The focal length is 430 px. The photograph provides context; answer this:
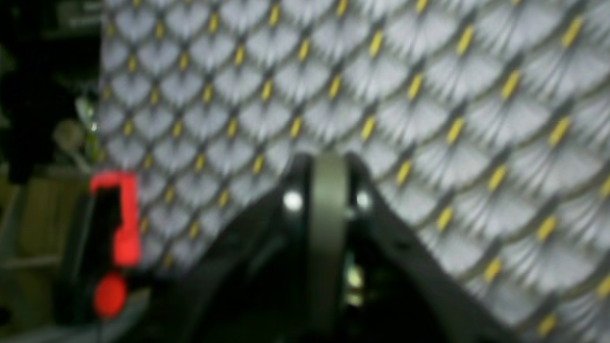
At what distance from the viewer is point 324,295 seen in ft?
0.332

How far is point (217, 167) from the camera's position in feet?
0.788

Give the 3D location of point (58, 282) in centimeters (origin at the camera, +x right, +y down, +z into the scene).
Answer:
(-13.2, 6.0, 22.8)

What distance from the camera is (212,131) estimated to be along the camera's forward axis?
243mm

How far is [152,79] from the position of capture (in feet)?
0.872

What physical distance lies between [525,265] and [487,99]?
0.069 m

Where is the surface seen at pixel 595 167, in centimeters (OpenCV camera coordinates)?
(11.0, -0.1, 15.9)

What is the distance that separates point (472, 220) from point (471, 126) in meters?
0.040

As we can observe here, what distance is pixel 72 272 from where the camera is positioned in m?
0.228

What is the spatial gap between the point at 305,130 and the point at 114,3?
0.540 feet

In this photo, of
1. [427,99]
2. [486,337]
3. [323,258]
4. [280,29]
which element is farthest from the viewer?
[280,29]

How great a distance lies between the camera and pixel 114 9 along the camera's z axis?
0.938 ft

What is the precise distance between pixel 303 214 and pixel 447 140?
10.7 centimetres

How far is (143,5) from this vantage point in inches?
10.75

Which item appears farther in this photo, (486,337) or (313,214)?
(313,214)

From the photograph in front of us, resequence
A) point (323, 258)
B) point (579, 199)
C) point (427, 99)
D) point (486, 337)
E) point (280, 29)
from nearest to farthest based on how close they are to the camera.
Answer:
1. point (486, 337)
2. point (323, 258)
3. point (579, 199)
4. point (427, 99)
5. point (280, 29)

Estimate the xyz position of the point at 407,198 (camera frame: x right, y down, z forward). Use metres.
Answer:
(0.046, 0.012, 0.190)

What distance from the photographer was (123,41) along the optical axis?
0.280 metres

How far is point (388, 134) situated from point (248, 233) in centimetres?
12.3

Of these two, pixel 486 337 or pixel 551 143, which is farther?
pixel 551 143

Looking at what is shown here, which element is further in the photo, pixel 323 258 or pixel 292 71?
pixel 292 71

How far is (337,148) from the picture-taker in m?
0.208

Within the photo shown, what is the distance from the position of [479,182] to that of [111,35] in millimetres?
243
